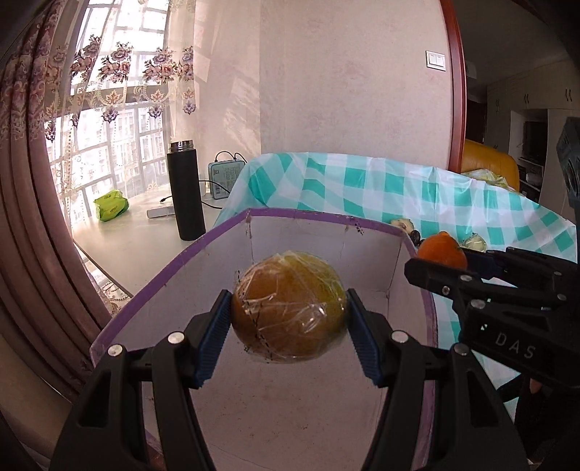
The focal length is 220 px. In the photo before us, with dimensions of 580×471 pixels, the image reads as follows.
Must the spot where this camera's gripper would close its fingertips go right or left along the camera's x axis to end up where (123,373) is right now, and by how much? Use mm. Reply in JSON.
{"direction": "left", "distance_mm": 56}

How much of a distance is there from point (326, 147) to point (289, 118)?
0.776 ft

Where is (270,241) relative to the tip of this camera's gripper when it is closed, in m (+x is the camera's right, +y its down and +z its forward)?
(-0.031, -0.029, 0.242)

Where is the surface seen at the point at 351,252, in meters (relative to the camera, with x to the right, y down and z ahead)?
(0.097, 0.022, 0.339)

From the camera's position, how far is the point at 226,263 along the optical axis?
32.5cm

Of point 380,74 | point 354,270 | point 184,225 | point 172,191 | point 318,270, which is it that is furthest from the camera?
point 380,74

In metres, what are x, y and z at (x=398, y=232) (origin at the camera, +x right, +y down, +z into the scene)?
(0.152, -0.009, 0.286)

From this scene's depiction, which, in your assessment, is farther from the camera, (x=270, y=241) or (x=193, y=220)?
(x=193, y=220)

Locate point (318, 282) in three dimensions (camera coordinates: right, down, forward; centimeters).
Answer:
(1.4, 2.1, 10.4)

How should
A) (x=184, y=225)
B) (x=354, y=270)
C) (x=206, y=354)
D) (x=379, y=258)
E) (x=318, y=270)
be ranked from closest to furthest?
(x=206, y=354)
(x=318, y=270)
(x=379, y=258)
(x=354, y=270)
(x=184, y=225)

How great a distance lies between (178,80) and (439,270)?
1167 millimetres

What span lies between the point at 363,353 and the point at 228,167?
735 millimetres

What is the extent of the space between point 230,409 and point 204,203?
63.4cm

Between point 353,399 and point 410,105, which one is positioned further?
point 410,105

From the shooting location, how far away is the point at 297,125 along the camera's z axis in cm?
98.7

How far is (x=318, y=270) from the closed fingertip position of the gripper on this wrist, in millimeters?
32

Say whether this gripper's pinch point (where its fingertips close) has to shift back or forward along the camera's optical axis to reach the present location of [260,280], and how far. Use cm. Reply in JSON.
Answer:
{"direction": "back", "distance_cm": 2.5}

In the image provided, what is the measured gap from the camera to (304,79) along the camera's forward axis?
859mm

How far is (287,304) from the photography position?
95mm

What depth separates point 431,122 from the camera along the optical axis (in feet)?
2.371

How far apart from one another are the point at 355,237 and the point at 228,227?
0.189 meters

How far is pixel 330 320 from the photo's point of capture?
0.096m

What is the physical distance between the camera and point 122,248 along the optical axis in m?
0.434

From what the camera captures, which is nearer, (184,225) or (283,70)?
(184,225)

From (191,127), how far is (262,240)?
0.904 metres

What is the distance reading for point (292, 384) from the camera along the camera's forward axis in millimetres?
215

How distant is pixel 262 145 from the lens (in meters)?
0.861
